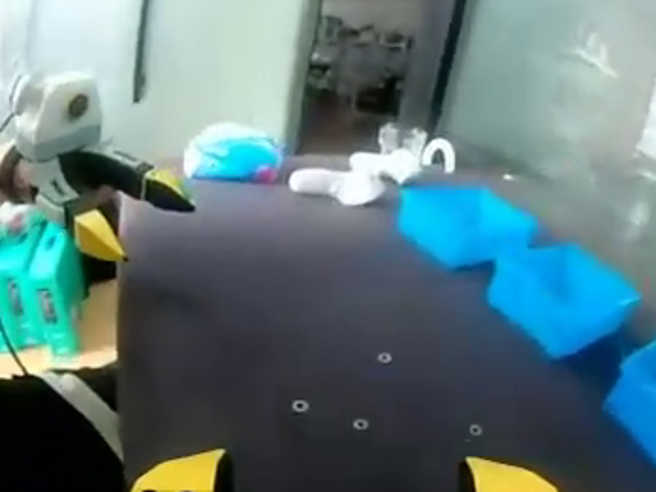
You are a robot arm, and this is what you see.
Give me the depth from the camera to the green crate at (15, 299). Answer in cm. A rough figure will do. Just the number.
97
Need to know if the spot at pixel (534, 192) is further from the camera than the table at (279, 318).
Yes
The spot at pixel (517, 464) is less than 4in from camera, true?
No
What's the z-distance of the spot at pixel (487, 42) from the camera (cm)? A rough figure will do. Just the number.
75
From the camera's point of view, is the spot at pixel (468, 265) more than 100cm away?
No
